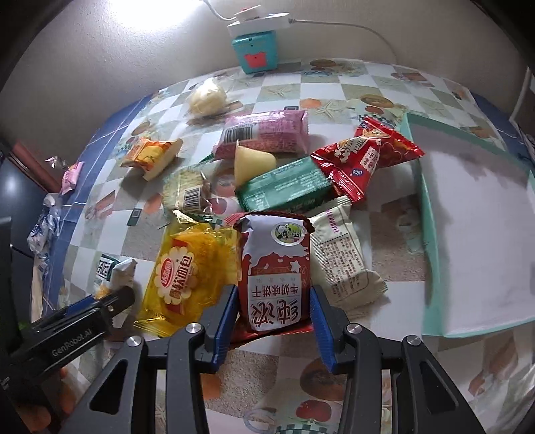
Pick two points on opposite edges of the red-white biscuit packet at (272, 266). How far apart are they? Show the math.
Physical span ~ 6.5 cm
Opposite edges: (270, 332), (274, 212)
Span in the image = sqrt((274 - 270)**2 + (332 - 212)**2) = 120 px
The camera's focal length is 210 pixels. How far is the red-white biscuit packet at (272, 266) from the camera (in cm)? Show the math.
Depth = focal length * physical span / span in the image = 210 * 6.5 / 120 = 11.4 cm
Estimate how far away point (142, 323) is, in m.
0.122
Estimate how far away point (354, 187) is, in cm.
15.6
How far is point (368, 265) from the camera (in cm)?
14.9
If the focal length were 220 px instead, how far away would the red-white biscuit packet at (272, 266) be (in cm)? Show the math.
Depth = focal length * physical span / span in the image = 220 * 6.5 / 120 = 11.9 cm
